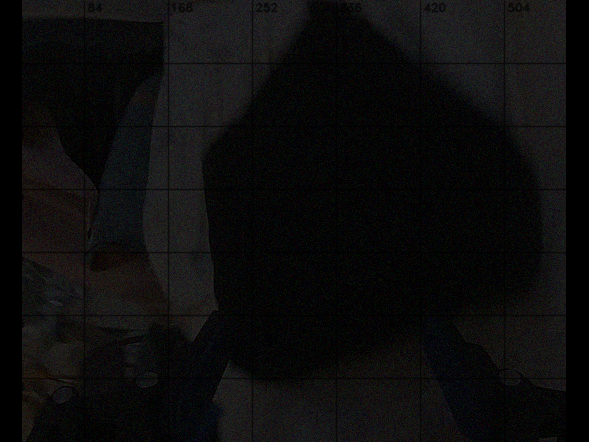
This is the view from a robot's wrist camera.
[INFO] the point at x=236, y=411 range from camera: 13.0 inches
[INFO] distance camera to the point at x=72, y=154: 29.7 inches
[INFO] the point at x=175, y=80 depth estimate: 26.5 inches
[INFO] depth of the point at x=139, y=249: 20.7 inches
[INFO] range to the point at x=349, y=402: 7.7 inches
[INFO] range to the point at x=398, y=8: 8.5 inches
